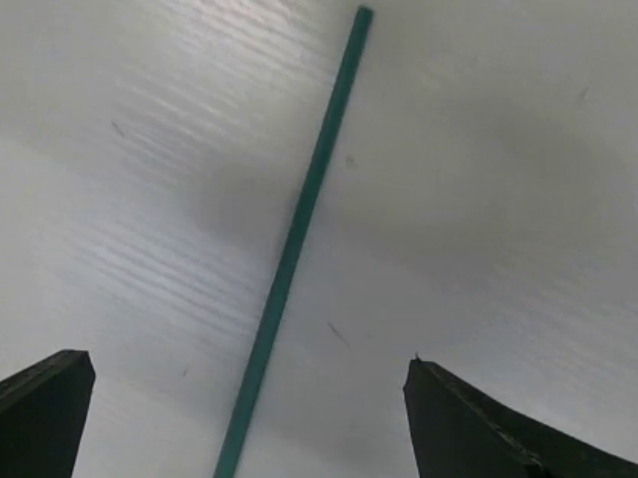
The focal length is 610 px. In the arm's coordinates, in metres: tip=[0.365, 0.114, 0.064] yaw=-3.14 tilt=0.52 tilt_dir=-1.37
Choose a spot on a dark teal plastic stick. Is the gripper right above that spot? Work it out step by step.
Dark teal plastic stick: pixel (257, 365)
Spot straight below the gripper: (269, 292)
Offset right in the picture ~ -0.005 m
Offset up in the picture ~ -0.028 m
Picture right, in the arm's axes = (cos(yaw), sin(yaw)) = (cos(-3.14), sin(-3.14)) = (-1.000, -0.002)
Picture up, in the arm's axes = (-sin(yaw), cos(yaw)) = (0.002, -1.000)
Move = offset right * picture right + offset up * picture up = -0.005 * (-1.000, -0.002) + (-0.028) * (0.002, -1.000) = (0.005, 0.028) m
Target = tip + move = (0.365, 0.114) + (0.005, 0.028) = (0.370, 0.142) m
Distance to move = sqrt(0.005**2 + 0.028**2) = 0.028 m
Lined up (within 0.02 m)? 0.028 >= 0.02, so no
